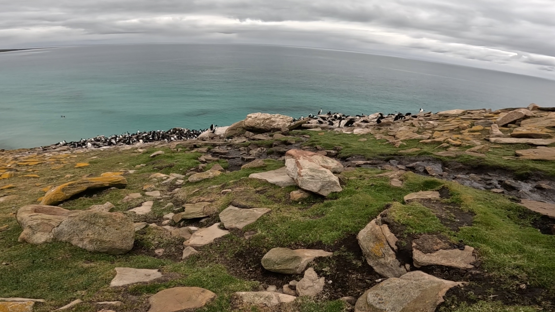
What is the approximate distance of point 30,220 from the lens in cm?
1088

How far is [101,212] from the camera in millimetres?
10399

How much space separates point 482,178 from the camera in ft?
45.5

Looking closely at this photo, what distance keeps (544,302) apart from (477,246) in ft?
6.61

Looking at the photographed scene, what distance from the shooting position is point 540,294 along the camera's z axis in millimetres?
6229

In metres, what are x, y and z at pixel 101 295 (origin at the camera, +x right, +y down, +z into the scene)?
(-3.99, 3.16, 7.53)

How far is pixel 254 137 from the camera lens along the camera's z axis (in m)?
27.4

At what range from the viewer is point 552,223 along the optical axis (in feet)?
29.8

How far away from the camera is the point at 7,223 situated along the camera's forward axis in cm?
1235

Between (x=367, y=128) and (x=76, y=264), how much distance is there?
2417cm

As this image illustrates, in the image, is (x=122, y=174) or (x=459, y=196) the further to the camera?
(x=122, y=174)

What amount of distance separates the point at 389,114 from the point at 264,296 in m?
31.9

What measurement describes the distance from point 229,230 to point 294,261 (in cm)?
325

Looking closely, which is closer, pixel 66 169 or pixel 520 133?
pixel 520 133

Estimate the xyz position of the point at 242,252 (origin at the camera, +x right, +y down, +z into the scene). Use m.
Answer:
(-1.07, 2.96, 9.91)

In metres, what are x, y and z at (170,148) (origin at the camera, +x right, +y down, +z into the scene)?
(-8.17, -0.60, 24.97)

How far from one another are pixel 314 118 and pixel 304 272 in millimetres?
28545

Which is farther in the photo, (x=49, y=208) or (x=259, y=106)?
(x=259, y=106)

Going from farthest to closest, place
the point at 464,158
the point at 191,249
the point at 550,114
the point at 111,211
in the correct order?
the point at 550,114, the point at 464,158, the point at 111,211, the point at 191,249

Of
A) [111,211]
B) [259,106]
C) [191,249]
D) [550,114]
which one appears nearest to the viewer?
[191,249]

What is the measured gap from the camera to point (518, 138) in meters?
18.4

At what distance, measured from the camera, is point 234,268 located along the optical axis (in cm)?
917

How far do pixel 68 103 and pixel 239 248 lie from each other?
9020 cm
